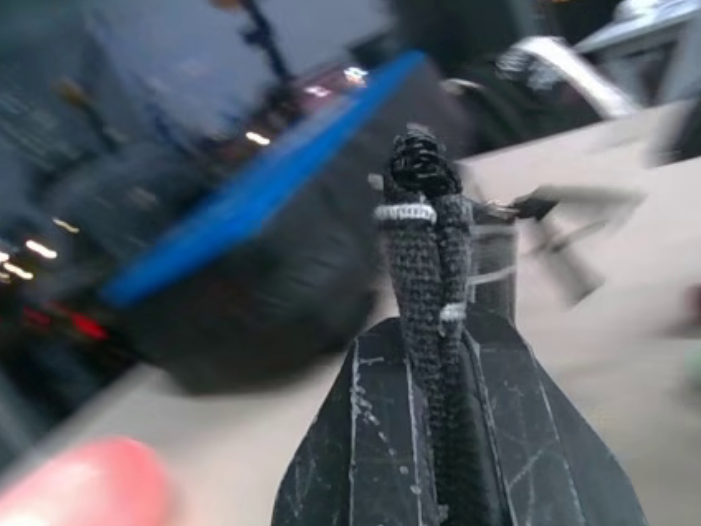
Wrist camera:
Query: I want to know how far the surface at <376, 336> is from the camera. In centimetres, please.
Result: Roughly 8.0 centimetres.
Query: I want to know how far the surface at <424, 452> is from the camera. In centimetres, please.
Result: Roughly 6.3 centimetres.
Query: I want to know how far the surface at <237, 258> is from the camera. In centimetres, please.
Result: Roughly 40.9 centimetres.
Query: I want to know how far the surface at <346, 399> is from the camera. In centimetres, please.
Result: Roughly 7.2 centimetres.
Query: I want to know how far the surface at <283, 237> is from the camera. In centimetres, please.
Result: Roughly 42.1 centimetres.
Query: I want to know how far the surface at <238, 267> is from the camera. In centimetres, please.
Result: Roughly 41.1 centimetres.
